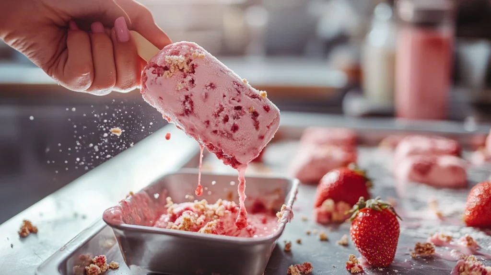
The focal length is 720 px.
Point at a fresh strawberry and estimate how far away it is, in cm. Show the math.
Position in the image: (375, 231)
Edge pixels: (368, 199), (382, 267)
Span in pixels = sqrt((382 - 368)^2 + (267 - 199)^2) = 69 px
Real span: about 4.6 cm
Depth = focal length * real span / span in pixels = 720 * 4.6 / 69 = 48.0 cm
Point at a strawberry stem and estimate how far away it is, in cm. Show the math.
Position in the image: (371, 206)
Edge pixels: (346, 212), (392, 207)
Span in pixels = sqrt((392 - 346)^2 + (212 - 207)^2) = 46 px
Real span: about 3.2 cm
Depth = focal length * real span / span in pixels = 720 * 3.2 / 46 = 50.1 cm
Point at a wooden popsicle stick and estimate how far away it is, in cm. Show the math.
Position in the image: (144, 46)
Edge pixels: (130, 30), (152, 57)
Span in pixels = sqrt((152 - 130)^2 + (57 - 30)^2) = 35 px
Real span: about 2.3 cm
Depth = focal length * real span / span in pixels = 720 * 2.3 / 35 = 47.3 cm
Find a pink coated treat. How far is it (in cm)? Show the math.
Position in the image: (210, 102)
Edge pixels: (151, 59), (266, 143)
Span in pixels = sqrt((266 - 151)^2 + (143 - 59)^2) = 142 px
Real span: about 9.1 cm
Depth = focal length * real span / span in pixels = 720 * 9.1 / 142 = 46.1 cm
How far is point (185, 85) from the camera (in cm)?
46.2
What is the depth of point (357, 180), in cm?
57.9
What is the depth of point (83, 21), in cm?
47.3
